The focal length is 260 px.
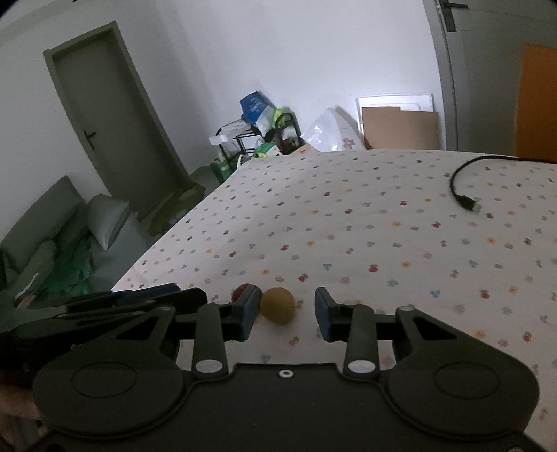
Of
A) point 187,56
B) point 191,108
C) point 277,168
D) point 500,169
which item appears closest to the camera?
point 500,169

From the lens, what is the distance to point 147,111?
2.17m

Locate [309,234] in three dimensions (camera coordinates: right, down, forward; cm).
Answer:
(2.2, 0.4, 25.6)

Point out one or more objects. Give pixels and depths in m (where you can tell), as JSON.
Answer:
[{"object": "red fruit", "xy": [239, 291]}, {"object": "small yellow fruit", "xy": [277, 305], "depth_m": 0.181}]

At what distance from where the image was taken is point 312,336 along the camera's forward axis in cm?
17.0

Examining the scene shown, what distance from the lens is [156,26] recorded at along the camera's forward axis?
62.79 inches

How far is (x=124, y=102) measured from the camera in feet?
6.45

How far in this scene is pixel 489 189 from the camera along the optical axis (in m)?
0.21

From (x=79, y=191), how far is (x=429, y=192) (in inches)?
98.39

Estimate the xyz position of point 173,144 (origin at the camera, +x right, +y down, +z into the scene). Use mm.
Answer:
(-1192, -904, 2455)

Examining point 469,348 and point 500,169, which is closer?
point 469,348

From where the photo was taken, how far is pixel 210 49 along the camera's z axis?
163.0 cm

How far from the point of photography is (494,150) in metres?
1.10

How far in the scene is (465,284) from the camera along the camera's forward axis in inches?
6.04

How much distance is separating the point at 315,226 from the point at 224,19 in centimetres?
196.5

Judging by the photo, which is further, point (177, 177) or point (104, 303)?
point (177, 177)

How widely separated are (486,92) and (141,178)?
113.49 inches

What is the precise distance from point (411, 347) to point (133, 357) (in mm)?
76
